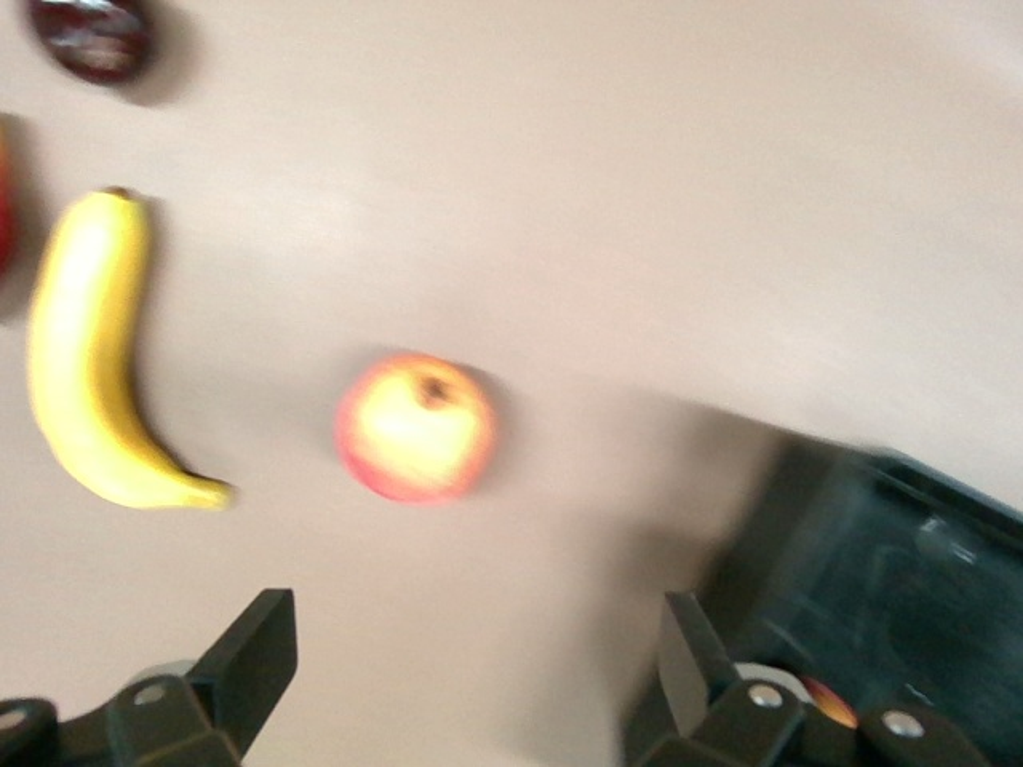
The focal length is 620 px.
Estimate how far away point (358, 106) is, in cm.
35.3
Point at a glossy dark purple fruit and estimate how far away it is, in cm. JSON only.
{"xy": [98, 39], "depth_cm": 31.5}
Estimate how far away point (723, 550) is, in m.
0.369
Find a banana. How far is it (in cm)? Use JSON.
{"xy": [90, 283], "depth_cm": 33.9}
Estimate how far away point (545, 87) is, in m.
0.346
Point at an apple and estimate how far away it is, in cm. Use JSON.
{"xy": [413, 435], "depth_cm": 29.7}
